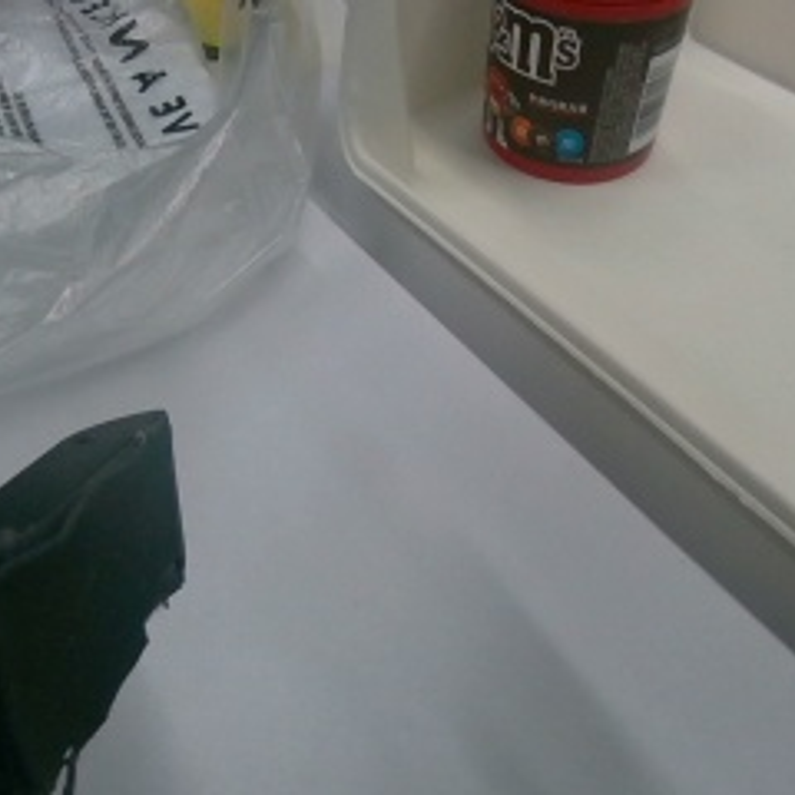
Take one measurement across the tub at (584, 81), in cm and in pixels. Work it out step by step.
True span ≈ 5.8 cm
Opposite edges: (488, 92), (664, 92)
Apparent span = 664 - 488 = 176 px
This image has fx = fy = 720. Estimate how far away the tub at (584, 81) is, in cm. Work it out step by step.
Distance = focal length * true span / apparent span = 720 * 5.8 / 176 = 23.7 cm
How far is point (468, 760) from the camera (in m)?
0.144
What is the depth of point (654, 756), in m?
0.147
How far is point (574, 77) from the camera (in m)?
0.224
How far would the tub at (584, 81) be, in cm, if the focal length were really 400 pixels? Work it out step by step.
Distance = focal length * true span / apparent span = 400 * 5.8 / 176 = 13.2 cm
